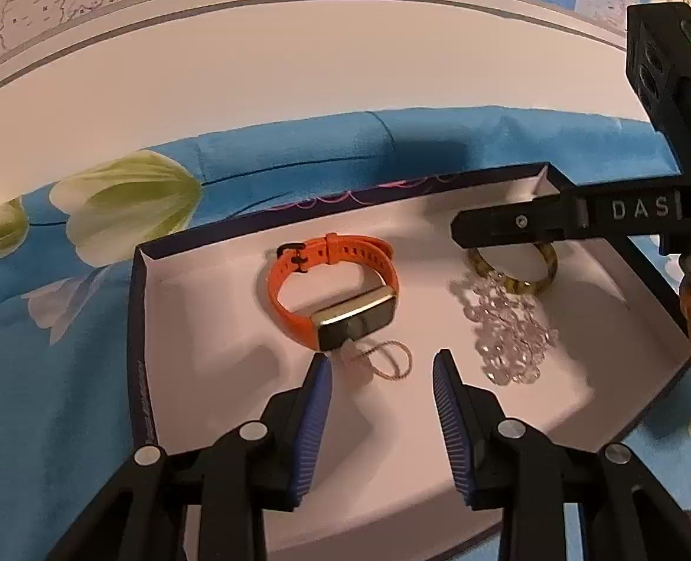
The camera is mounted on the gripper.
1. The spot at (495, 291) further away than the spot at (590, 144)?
no
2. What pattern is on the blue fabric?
The blue fabric has a floral pattern with large pale flowers and dark, thin lines.
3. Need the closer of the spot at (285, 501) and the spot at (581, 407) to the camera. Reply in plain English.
The closer one is the spot at (285, 501).
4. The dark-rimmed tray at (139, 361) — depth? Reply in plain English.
Roughly 14 centimeters from the viewpoint.
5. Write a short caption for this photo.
A robot gripper reaches over a shallow box of small accessories.
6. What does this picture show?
Black gripper jaws are held over a white-lined, dark-edged box containing an orange-strapped smart band, a ring with a pale pink piece, a yellowish-brown band and a cluster of clear beads, all on blue fabric.
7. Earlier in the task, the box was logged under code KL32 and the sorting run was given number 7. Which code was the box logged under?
KL32
